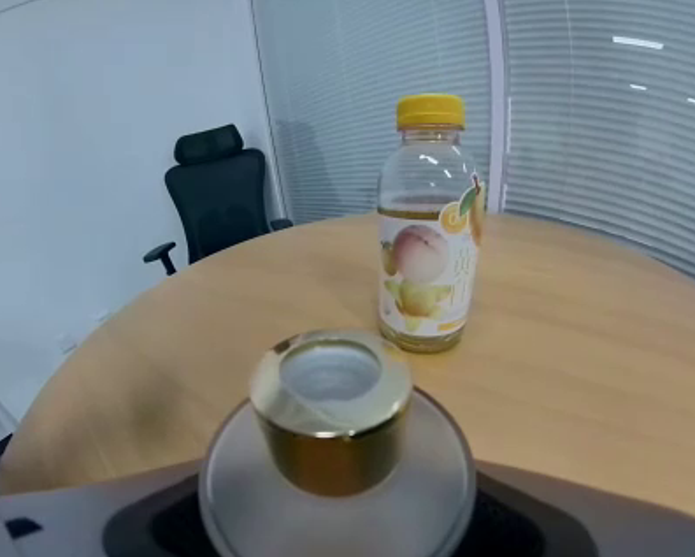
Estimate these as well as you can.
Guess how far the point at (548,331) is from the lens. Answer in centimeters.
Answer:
20.1 cm
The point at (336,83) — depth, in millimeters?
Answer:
906 mm
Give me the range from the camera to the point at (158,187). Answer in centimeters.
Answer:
119.6 cm
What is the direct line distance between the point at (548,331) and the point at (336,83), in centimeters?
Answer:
107.0 cm
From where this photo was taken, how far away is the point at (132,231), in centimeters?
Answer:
116.4 cm
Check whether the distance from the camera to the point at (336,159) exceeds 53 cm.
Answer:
yes
